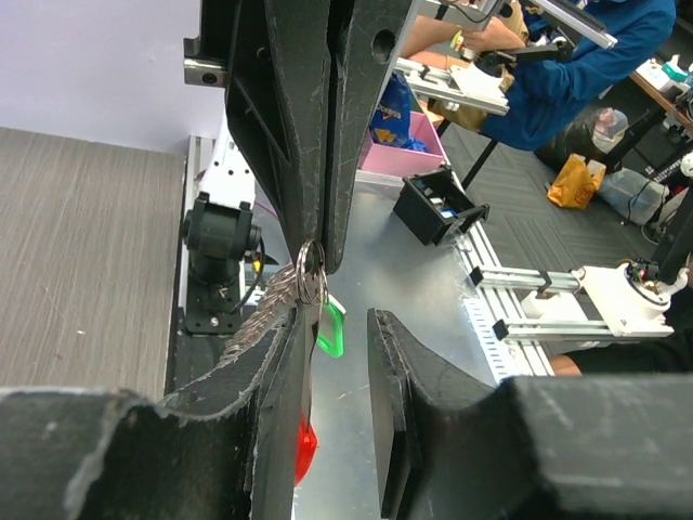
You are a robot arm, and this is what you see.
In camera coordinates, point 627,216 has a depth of 304.7 cm.
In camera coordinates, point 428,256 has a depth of 78.8 cm.
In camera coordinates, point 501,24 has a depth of 116.6 cm.
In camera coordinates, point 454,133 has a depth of 295.0 cm.
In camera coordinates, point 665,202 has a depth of 297.8 cm.
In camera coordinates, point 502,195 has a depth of 270.3 cm.
